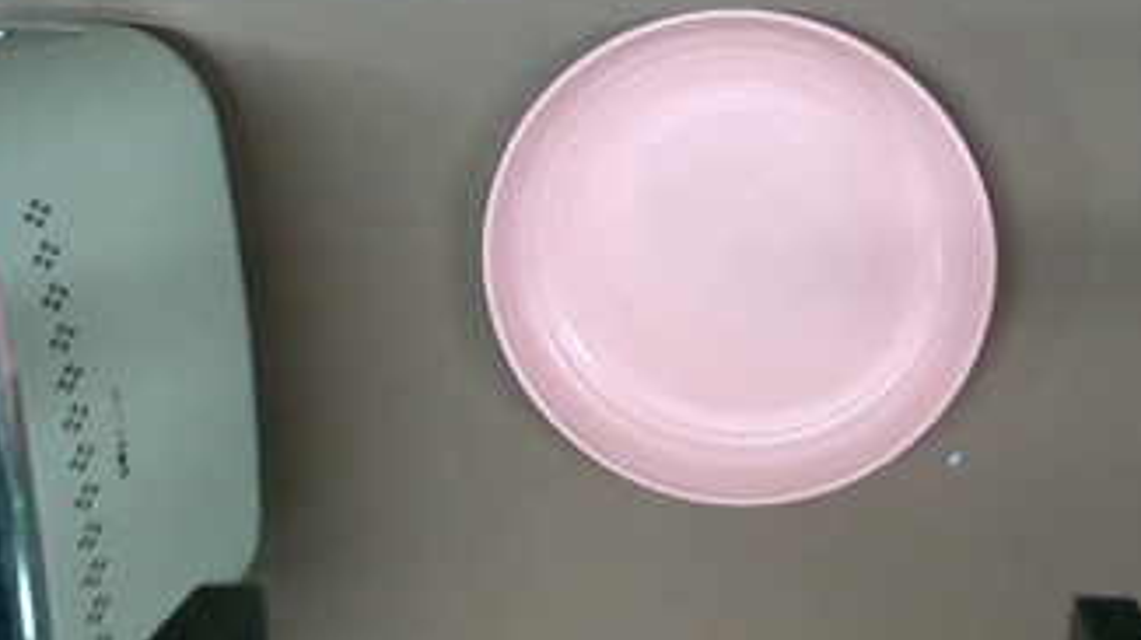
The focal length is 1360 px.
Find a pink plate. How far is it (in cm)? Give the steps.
Location: (740, 229)
Edge pixels: (484, 257), (995, 257)
Size in pixels = 995 - 484 = 511 px
Physical size ≈ 20.1 cm
Distance from the camera = focal length · physical size / size in pixels = 1360 · 20.1 / 511 = 53.5 cm
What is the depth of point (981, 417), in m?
0.555
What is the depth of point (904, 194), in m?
0.537
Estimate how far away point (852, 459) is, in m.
0.549
